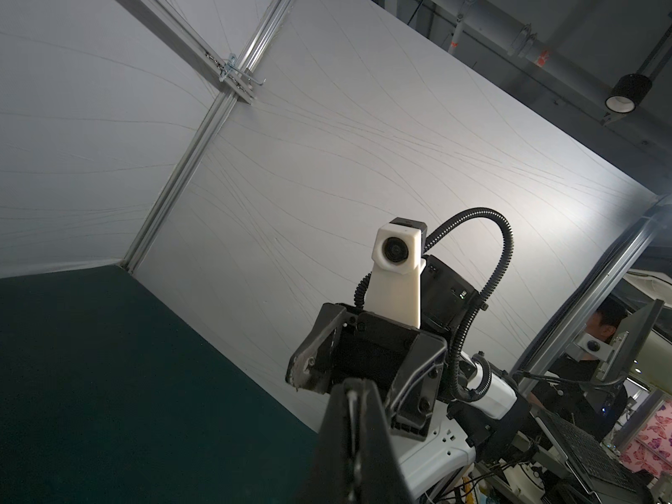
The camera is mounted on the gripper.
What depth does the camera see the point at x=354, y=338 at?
0.237 metres.
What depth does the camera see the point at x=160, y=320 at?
0.736 metres.
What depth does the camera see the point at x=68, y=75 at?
0.475 metres.
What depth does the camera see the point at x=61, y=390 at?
0.482 metres.
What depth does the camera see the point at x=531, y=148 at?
0.659 metres.
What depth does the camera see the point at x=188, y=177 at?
0.829 metres.
